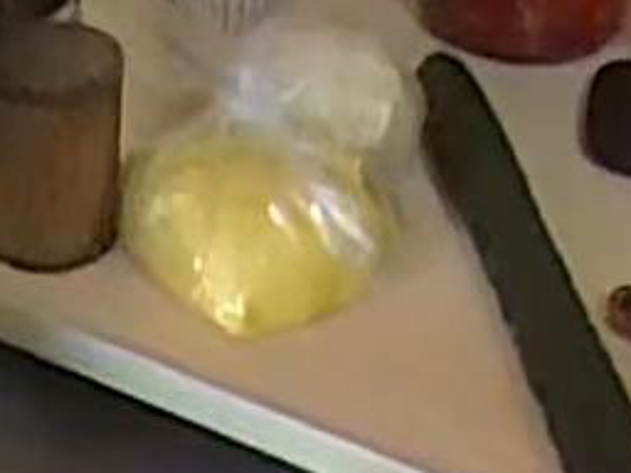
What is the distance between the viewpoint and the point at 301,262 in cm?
61.8

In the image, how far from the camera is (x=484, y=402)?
644 millimetres

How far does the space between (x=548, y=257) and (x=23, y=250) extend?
0.200 meters

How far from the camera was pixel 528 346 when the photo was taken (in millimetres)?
613

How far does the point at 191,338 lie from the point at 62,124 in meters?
0.092

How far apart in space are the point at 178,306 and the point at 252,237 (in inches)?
1.94

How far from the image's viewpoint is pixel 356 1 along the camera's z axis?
89.1cm

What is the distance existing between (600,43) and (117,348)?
13.45 inches

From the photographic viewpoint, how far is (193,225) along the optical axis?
2.049 feet

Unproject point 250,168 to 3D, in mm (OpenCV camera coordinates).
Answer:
(-24, -25, 629)

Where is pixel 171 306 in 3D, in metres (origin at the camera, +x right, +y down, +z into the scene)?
(-0.053, 0.026, 0.646)

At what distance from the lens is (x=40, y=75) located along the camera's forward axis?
649 mm

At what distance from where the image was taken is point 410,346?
0.672 m

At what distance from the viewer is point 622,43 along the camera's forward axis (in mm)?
864

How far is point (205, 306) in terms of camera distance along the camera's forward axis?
62.4 cm

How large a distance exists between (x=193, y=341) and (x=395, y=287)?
0.099m

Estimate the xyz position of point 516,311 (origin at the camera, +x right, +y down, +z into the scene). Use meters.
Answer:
(0.075, 0.028, 0.631)

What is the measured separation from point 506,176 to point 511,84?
16.6 cm
